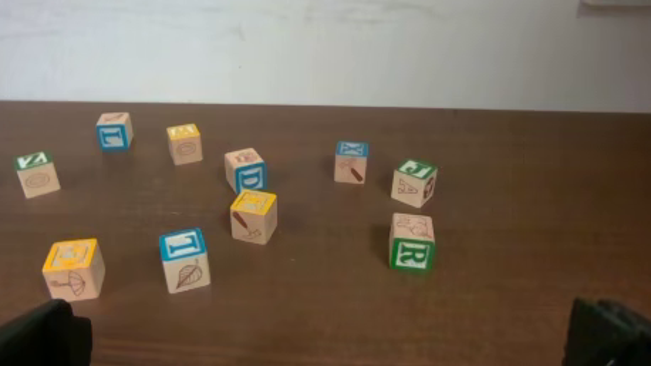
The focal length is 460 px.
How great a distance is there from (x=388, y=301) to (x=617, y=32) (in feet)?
1.633

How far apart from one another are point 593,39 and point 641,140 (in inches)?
5.50

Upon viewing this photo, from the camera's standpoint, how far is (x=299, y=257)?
0.371 metres

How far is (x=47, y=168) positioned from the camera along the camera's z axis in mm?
419

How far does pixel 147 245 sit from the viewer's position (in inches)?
14.67

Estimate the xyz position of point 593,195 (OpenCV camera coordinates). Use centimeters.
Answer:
(26.2, 1.2, 46.4)

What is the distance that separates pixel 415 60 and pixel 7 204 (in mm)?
487

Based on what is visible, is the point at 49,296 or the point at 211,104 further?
the point at 211,104

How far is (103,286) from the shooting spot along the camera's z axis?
1.093 ft

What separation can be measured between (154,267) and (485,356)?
242 millimetres

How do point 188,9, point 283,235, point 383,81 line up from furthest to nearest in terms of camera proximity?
point 383,81 → point 188,9 → point 283,235

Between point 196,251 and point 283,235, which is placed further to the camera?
point 283,235

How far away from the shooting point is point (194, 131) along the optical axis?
47.7cm

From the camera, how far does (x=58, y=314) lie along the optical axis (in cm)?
8.0

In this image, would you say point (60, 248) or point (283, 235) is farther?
point (283, 235)

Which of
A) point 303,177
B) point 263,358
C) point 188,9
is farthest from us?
point 188,9

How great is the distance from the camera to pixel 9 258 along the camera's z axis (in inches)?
13.87

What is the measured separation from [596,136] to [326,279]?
1.401 ft

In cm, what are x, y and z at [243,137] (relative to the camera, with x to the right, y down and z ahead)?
(-9.7, -5.4, 54.3)

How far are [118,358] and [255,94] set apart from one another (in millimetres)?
403

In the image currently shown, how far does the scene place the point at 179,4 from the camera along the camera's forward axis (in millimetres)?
549

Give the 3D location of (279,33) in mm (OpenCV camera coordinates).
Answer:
(-59, -189, 573)

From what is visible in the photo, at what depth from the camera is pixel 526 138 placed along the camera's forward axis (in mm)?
567
